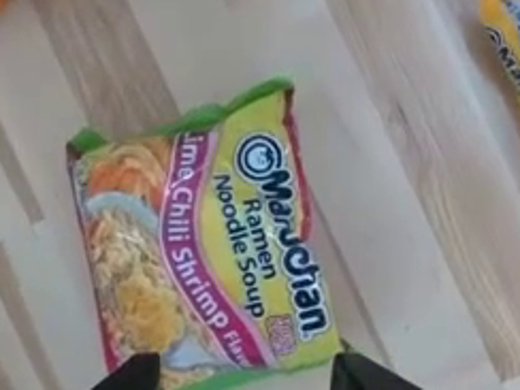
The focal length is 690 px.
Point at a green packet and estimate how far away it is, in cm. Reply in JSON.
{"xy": [192, 190], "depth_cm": 31.6}
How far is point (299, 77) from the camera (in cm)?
33.9
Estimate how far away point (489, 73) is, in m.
0.321
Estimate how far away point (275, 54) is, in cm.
33.9
